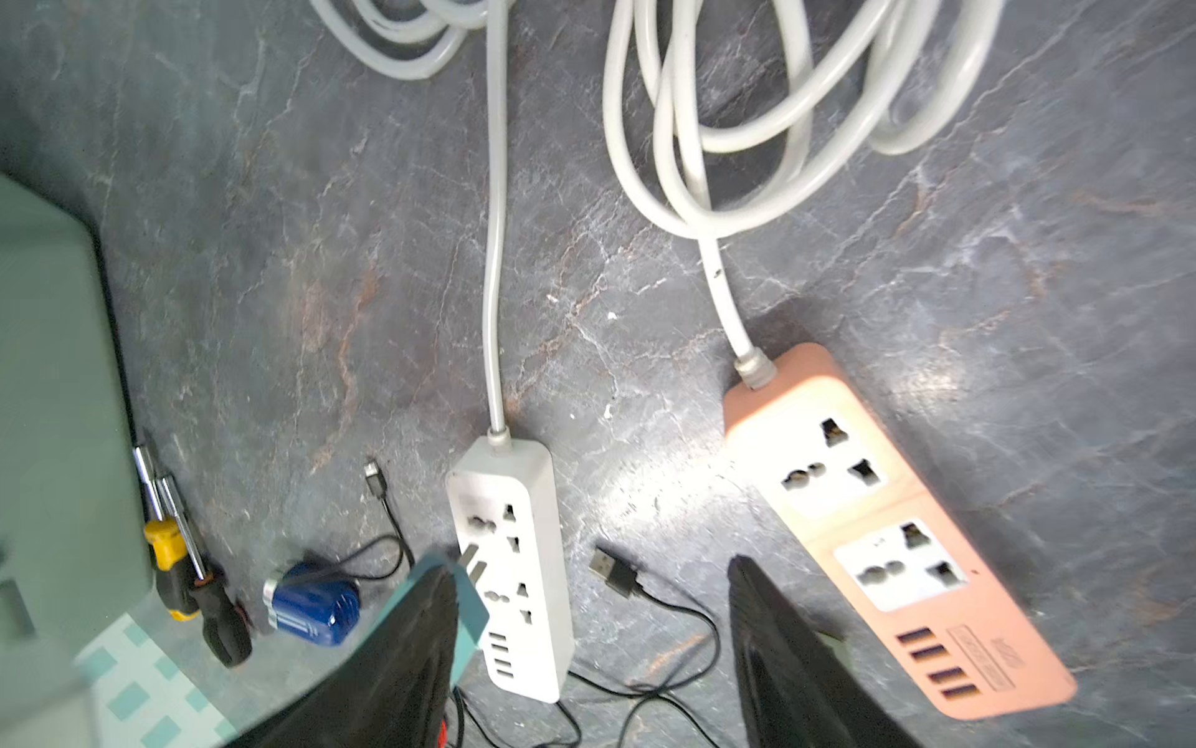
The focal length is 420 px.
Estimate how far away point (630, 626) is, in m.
0.264
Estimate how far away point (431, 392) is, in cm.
24.6
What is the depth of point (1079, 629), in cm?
18.1
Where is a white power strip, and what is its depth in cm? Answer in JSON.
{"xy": [500, 484], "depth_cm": 21.2}
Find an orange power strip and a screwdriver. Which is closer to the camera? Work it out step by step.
Orange power strip: at (828, 469), depth ~ 15.8 cm
Screwdriver: at (172, 575), depth ~ 38.8 cm
Compare the depths: 15.8 < 38.8
Closer: orange power strip
